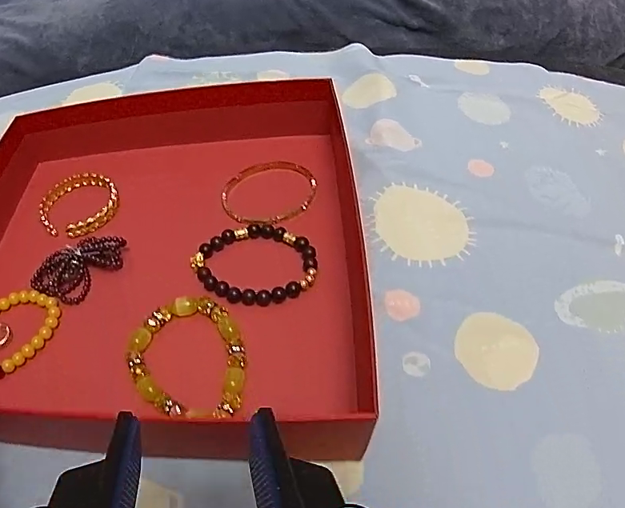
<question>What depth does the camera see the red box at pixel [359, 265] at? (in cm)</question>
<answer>22.6 cm.</answer>
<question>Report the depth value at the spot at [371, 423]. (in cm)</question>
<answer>17.1 cm.</answer>
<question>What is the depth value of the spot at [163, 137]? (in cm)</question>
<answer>35.0 cm.</answer>
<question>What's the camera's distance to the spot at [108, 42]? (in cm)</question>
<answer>78.0 cm.</answer>
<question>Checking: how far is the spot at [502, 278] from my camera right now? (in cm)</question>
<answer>27.3 cm.</answer>
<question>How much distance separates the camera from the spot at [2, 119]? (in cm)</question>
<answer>41.5 cm.</answer>
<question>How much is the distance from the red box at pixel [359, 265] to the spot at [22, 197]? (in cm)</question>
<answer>26.2 cm.</answer>
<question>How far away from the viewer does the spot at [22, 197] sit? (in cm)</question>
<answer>32.7 cm.</answer>
